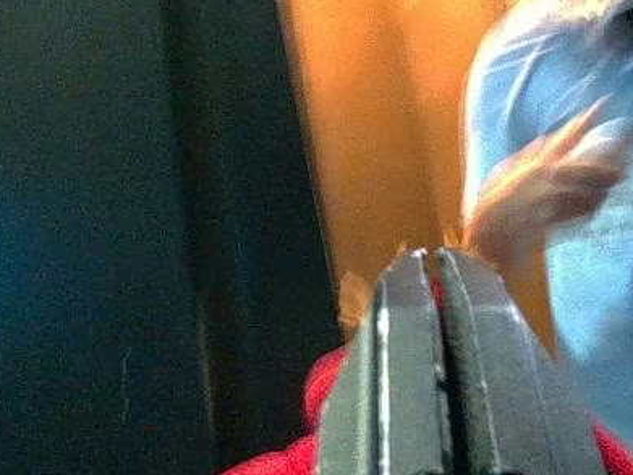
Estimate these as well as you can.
How far away from the viewer does point (471,136) sit?
Answer:
32 inches.
What is the depth value of point (450,433)?
Answer:
3 inches.
point (520,68) vs point (387,389), which is further away
Answer:
Point (520,68).
From where this photo was taken, how far away is point (437,299)?
Answer:
4 inches.
Point (588,336) or point (531,414): which one is nearer the camera?
Answer:
Point (531,414).
Taking depth into account, what's the distance between point (437,299) and point (450,433)?
Answer:
1 inch.
